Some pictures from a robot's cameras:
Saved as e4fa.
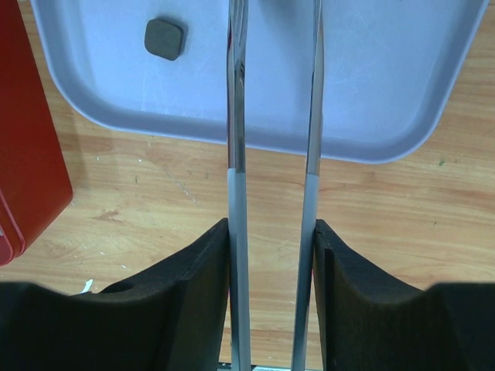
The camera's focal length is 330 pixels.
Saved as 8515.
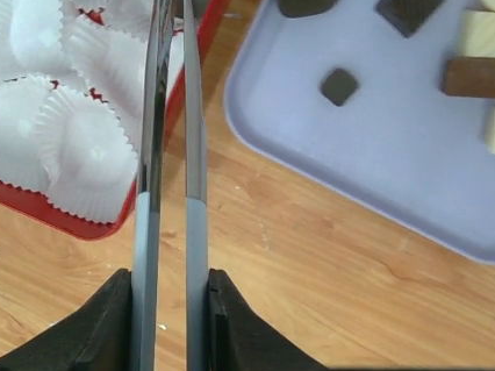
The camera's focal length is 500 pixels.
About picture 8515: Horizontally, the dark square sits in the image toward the right.
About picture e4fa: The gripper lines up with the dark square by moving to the left.
